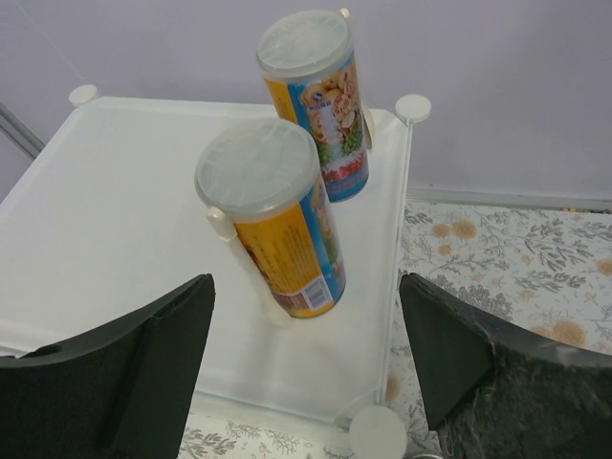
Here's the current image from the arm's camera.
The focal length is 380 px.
1. Please identify which of the round white corner knob at x=413, y=109 and the can at x=304, y=52 is closest to the gripper fingertips.
Closer one's the can.
